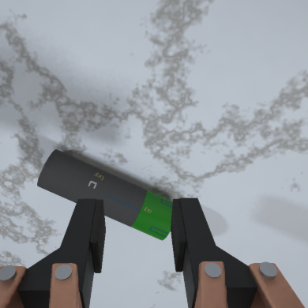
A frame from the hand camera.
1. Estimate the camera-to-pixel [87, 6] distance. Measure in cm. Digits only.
12.1
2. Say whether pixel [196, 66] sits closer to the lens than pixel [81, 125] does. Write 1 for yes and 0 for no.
1
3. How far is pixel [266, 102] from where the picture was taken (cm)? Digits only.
13.3
